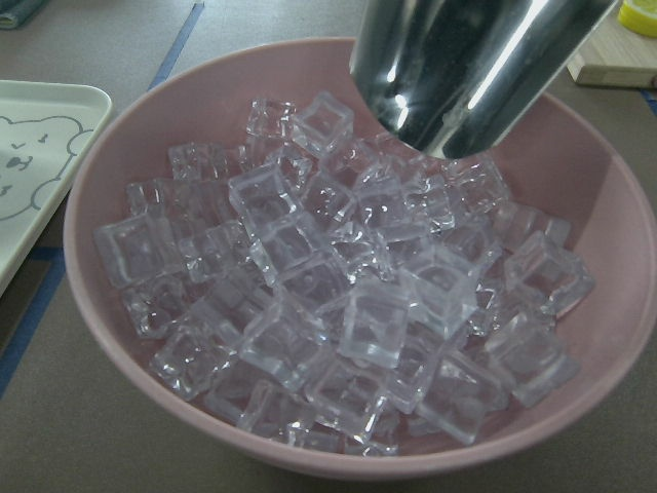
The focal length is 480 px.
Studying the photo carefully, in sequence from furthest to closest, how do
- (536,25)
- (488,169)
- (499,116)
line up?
(488,169) → (499,116) → (536,25)

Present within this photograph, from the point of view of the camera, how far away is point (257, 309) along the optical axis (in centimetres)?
18.2

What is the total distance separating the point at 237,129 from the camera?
0.236 meters

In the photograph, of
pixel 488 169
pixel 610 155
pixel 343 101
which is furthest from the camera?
pixel 343 101

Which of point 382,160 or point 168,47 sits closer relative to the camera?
point 382,160

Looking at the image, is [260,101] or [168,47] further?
[168,47]

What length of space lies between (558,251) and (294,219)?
105 mm

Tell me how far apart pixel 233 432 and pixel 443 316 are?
0.303ft

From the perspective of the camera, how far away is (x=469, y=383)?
0.163 meters

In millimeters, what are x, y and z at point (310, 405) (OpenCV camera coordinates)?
(-6, 51, 157)

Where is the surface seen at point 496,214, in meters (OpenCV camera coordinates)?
(0.076, -0.016, 0.216)

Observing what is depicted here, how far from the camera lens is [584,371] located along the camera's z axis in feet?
0.483

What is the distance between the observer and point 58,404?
0.210 meters

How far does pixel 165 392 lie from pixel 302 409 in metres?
0.052

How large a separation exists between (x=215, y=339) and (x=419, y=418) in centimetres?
7.5

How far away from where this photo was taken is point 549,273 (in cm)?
18.1

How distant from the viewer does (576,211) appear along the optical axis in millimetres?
196

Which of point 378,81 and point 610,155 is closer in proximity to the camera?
point 378,81

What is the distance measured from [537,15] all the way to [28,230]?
260mm

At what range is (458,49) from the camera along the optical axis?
13.6cm

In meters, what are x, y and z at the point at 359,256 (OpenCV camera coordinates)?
(0.013, 0.003, 0.198)

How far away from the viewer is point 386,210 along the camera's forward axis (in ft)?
0.700

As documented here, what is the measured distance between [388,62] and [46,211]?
22.0 cm
